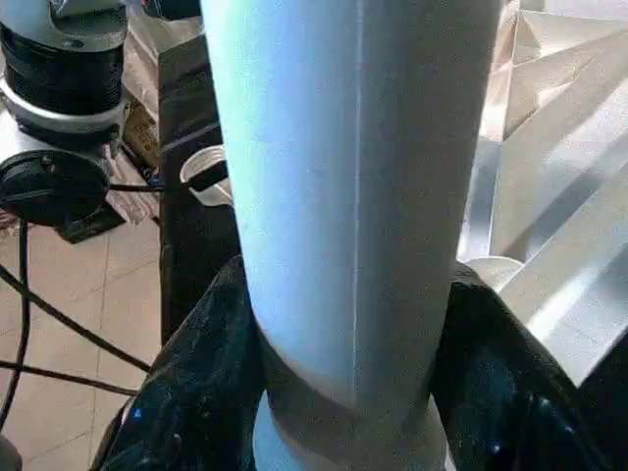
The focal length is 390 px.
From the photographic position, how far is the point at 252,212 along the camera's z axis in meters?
0.066

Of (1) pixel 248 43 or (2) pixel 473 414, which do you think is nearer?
(1) pixel 248 43

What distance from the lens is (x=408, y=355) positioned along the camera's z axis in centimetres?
7.7

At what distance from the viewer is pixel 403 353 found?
3.00 inches

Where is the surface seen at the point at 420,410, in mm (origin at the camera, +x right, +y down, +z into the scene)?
(24, 39, 87)

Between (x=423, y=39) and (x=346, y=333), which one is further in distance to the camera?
(x=346, y=333)

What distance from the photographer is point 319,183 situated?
58 millimetres

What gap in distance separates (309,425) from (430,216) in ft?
0.169

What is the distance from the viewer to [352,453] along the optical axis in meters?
0.085

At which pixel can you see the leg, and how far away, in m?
[354,197], 0.059 m

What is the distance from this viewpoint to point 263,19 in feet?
0.162

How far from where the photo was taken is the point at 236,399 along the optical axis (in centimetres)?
6.7

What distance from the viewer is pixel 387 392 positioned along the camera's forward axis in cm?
7.9

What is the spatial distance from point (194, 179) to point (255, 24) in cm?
36.5

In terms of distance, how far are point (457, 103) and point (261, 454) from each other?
0.085m

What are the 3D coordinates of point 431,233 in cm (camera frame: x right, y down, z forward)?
(1.9, -0.1, 6.5)

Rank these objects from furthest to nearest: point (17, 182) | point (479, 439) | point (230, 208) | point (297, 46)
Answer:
point (230, 208) → point (17, 182) → point (479, 439) → point (297, 46)

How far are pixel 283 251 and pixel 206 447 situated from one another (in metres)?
0.033
